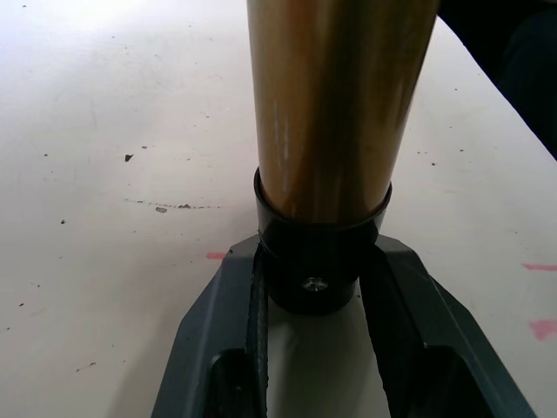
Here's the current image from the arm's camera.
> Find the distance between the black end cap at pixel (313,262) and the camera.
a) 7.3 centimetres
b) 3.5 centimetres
a
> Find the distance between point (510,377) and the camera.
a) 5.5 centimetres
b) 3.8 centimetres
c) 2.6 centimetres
a
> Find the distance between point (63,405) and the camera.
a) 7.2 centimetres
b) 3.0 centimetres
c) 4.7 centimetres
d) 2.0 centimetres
a
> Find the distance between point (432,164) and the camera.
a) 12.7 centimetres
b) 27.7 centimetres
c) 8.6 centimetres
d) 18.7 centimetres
a
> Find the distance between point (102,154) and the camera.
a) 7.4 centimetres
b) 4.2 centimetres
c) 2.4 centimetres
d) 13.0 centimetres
d
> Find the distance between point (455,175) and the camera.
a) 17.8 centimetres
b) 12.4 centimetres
b
